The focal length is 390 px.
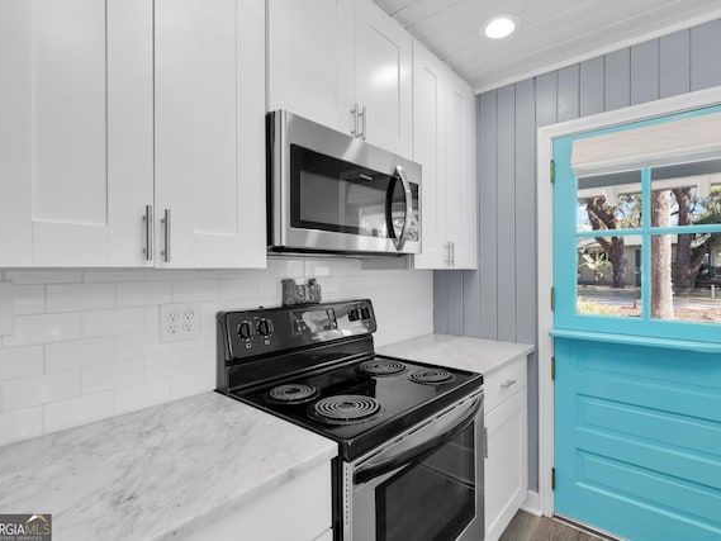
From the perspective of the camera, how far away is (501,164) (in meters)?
2.27

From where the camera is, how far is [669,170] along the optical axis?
5.79 ft

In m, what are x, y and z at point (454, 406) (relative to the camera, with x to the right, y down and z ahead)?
(0.34, 0.49, 1.41)

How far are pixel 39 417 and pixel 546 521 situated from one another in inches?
89.6

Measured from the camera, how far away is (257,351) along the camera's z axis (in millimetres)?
1459

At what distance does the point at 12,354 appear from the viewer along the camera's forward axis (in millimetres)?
1047

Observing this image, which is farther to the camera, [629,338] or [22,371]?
[629,338]

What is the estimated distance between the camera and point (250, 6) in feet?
3.85

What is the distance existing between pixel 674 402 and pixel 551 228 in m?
0.98

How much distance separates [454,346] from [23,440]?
5.83 ft

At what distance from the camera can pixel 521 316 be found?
219cm

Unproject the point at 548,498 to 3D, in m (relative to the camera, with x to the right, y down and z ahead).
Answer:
(1.01, 1.23, 2.07)

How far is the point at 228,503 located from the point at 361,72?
1469mm

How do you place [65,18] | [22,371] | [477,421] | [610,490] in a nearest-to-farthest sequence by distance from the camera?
1. [65,18]
2. [22,371]
3. [477,421]
4. [610,490]

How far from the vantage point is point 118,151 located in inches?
36.5

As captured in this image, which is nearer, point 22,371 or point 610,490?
point 22,371

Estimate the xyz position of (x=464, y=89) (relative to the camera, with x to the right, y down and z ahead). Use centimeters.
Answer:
(60, -104, 222)

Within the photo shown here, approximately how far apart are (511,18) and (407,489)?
1.93 m

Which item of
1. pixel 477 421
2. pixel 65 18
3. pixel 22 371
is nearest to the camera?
pixel 65 18

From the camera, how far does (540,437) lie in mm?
2099

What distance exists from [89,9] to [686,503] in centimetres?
276

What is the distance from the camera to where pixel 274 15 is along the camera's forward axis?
1.23 metres
